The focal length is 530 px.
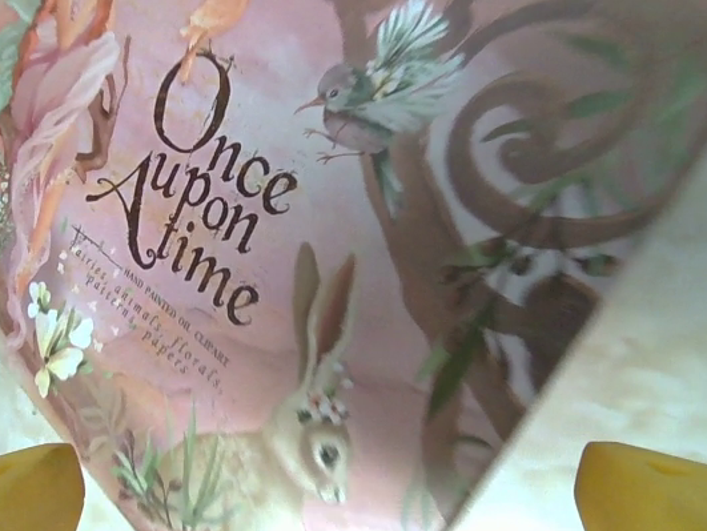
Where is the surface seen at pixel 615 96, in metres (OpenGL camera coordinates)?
(0.045, 0.029, -0.091)

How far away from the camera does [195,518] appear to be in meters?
0.13

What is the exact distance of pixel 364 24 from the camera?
0.11m

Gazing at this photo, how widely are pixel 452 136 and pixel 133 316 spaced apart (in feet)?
0.32

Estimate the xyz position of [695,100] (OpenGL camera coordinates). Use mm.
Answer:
(55, 26, -86)

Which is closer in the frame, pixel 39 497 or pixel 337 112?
pixel 39 497

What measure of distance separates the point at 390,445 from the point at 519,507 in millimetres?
95

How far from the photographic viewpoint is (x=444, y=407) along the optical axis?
4.03 inches

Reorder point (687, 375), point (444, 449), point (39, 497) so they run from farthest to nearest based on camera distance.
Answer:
point (687, 375) > point (444, 449) > point (39, 497)

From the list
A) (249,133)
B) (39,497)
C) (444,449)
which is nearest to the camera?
(39,497)

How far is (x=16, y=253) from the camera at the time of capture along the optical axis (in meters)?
0.17

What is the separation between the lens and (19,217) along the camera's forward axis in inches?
6.73

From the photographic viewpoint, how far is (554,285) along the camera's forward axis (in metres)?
0.09

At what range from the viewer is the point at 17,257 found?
0.559 ft

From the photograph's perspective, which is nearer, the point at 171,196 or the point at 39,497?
the point at 39,497

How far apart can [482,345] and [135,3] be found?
0.444 feet

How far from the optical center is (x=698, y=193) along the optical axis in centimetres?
15.8

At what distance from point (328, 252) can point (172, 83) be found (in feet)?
0.23

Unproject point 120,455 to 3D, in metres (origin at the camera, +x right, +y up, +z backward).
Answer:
(-0.066, -0.054, -0.143)

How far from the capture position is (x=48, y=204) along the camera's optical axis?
0.537 ft

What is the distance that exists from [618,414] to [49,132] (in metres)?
0.20
